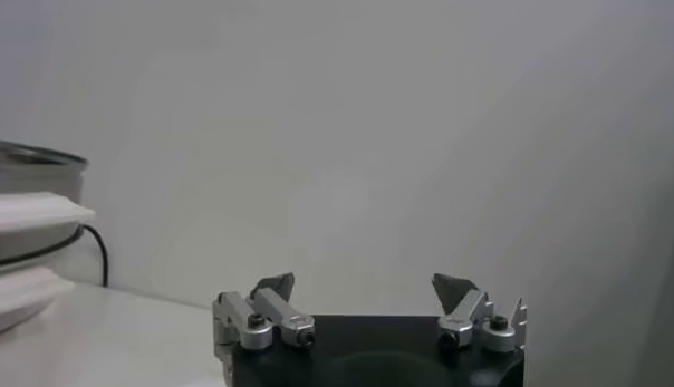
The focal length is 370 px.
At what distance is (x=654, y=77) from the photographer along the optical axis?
486 mm

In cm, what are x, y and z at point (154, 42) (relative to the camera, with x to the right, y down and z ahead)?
(-28.6, -23.6, 57.9)

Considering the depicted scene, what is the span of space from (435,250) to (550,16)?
366 millimetres

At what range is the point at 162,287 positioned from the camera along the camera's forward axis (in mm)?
592

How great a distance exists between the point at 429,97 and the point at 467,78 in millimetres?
59

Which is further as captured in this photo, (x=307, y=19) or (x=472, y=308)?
(x=307, y=19)

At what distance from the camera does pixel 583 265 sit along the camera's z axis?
515mm

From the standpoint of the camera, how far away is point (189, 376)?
40.6 cm

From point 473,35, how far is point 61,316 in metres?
0.596

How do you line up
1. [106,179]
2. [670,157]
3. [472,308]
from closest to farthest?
[472,308], [670,157], [106,179]

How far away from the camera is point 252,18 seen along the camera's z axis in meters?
0.555

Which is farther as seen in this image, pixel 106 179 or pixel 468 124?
pixel 106 179

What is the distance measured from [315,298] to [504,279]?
28.5 cm

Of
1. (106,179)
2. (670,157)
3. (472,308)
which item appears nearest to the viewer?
(472,308)

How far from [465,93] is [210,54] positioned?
1.277 feet

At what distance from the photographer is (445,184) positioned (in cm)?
52.9

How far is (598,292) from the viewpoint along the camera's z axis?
51.4cm

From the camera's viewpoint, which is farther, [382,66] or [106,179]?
[106,179]

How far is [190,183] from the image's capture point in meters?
0.579

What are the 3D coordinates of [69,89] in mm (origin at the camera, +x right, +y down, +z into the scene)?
(-433, -168, 602)

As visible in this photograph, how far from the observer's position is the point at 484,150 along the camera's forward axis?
51.9 cm

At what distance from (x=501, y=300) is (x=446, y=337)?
1.469 feet

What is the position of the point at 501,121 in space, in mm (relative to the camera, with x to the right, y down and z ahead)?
(236, -104, 514)
